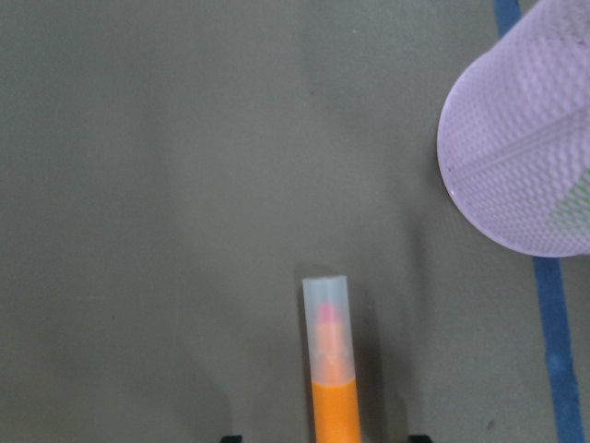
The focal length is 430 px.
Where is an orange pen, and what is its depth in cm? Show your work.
Pixel: (336, 420)
Edges: (310, 362), (353, 358)
Span in the image = √((353 − 310)² + (362 − 358)²) = 43 px
Real span ≈ 1.5 cm
Depth = focal length × real span / span in the image = 430 × 1.5 / 43 = 15.0 cm
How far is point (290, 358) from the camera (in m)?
0.160
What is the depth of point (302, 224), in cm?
16.2
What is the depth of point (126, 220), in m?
0.163
